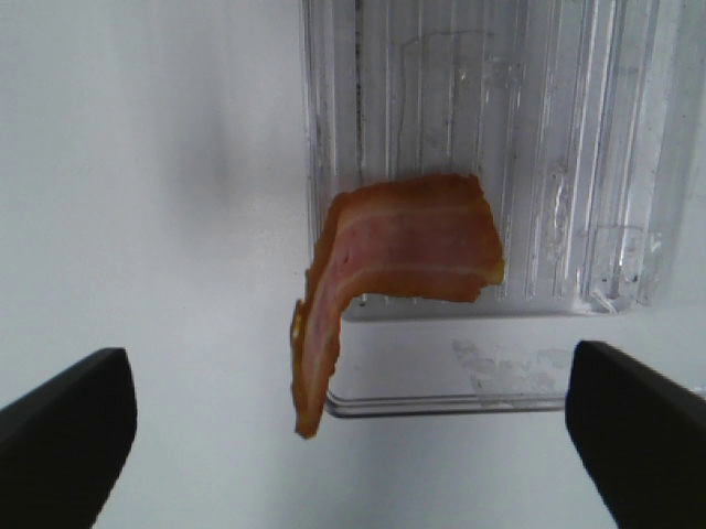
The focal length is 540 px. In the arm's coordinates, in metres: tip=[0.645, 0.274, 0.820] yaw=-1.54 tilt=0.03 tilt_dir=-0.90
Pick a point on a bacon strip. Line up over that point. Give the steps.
Bacon strip: at (420, 237)
Going straight down, the gripper lands at: (342, 268)
Error right in the image ≈ 0.029 m
Error up in the image ≈ 0.004 m
Image right, in the arm's axes = (cos(yaw), sin(yaw)) = (cos(-1.54), sin(-1.54)) = (0.031, -1.000)
Image up, in the arm's axes = (-sin(yaw), cos(yaw)) = (1.000, 0.031)
Move = error right × image right + error up × image up = 0.029 × (0.031, -1.000) + 0.004 × (1.000, 0.031) = (0.005, -0.029) m
Goal = tip + move = (0.645, 0.274) + (0.005, -0.029) = (0.650, 0.245) m
Length of the move = √(0.005² + (-0.029)²) = 0.029 m
Lined up already (within 0.02 m)? 0.029 ≥ 0.02, so no
